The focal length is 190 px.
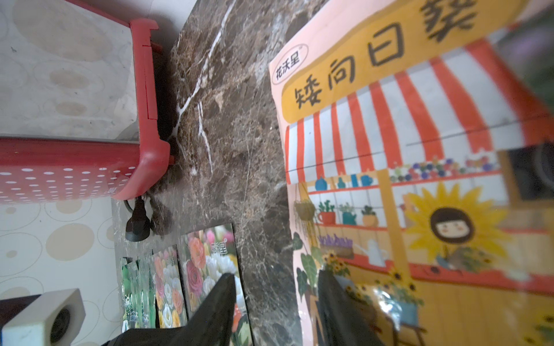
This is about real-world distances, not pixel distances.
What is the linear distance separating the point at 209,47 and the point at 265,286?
0.191 meters

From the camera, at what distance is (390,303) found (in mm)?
76

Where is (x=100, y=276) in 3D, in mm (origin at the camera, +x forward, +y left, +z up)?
(641, 579, -325)

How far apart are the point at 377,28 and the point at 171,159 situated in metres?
0.239

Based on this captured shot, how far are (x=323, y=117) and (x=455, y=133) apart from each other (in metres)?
0.049

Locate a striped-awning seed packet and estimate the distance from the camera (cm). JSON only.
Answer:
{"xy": [389, 150], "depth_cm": 7.3}

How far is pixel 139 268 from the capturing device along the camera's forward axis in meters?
0.389

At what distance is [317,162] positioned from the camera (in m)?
0.097

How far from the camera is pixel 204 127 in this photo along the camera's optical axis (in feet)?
0.618

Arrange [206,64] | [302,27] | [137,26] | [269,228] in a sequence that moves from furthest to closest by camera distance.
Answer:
1. [137,26]
2. [206,64]
3. [269,228]
4. [302,27]

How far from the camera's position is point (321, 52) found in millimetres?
97

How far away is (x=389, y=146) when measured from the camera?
0.074 meters

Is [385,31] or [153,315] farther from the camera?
[153,315]

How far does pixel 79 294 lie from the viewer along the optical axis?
14.4 cm

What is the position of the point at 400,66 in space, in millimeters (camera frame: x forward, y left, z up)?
(71, -45, 36)

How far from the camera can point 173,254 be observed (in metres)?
0.252

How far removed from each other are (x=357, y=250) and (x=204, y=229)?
0.155 metres

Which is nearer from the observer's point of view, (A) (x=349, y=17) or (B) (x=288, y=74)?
(A) (x=349, y=17)
